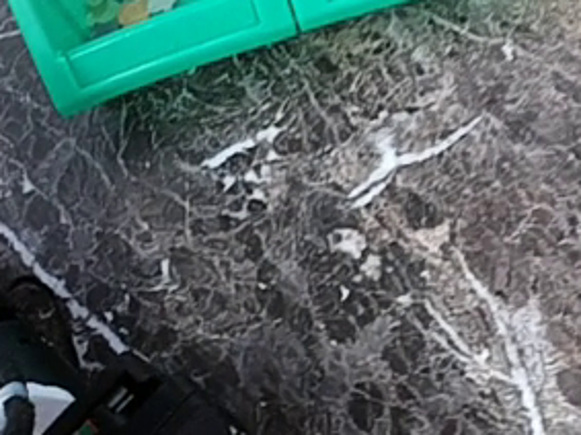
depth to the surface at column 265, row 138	326 millimetres
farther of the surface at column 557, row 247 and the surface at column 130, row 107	The surface at column 130, row 107
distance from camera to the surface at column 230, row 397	283 millimetres
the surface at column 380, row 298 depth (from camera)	287 millimetres
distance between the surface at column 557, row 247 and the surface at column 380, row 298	78 millimetres
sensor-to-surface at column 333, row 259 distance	297 millimetres
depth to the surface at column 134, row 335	302 millimetres
